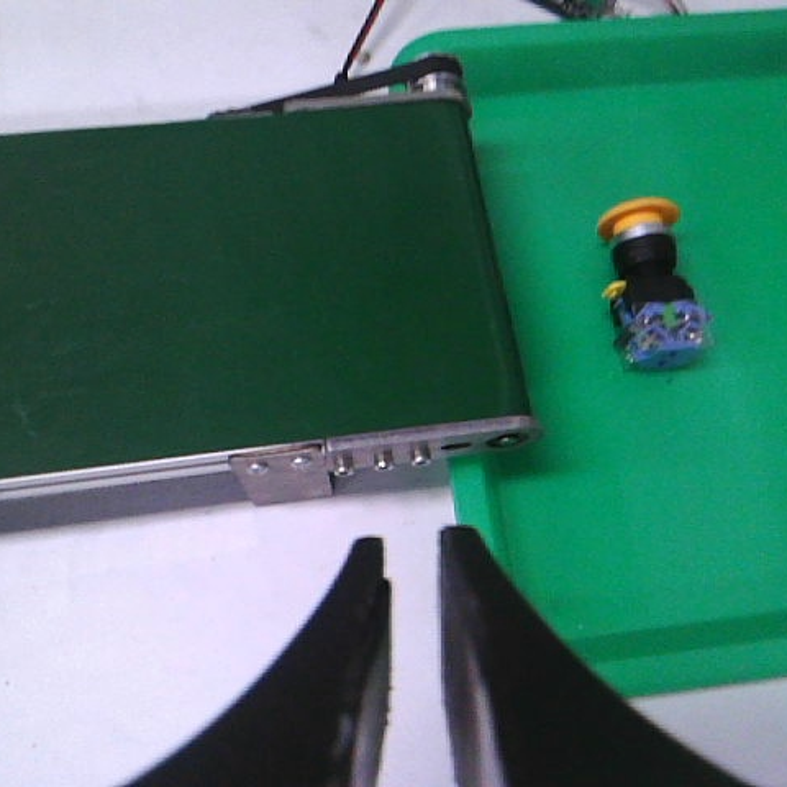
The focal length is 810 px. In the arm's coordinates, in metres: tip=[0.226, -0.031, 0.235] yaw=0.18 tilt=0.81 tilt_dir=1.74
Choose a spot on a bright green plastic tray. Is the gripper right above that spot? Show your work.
Bright green plastic tray: pixel (722, 520)
Where the gripper would land: (430, 596)
Gap right in the image ≈ 0.128 m
Gap up in the image ≈ 0.071 m
Image right, in the arm's axes = (cos(yaw), sin(yaw)) = (cos(0.18), sin(0.18)) = (0.984, 0.179)
Image up, in the arm's axes = (-sin(yaw), cos(yaw)) = (-0.179, 0.984)
Move = gap right × image right + gap up × image up = 0.128 × (0.984, 0.179) + 0.071 × (-0.179, 0.984) = (0.113, 0.093) m
Target = tip + move = (0.226, -0.031) + (0.113, 0.093) = (0.339, 0.062) m
Length of the move = √(0.113² + 0.093²) = 0.146 m
Lined up (within 0.02 m)? 0.146 ≥ 0.02, so no
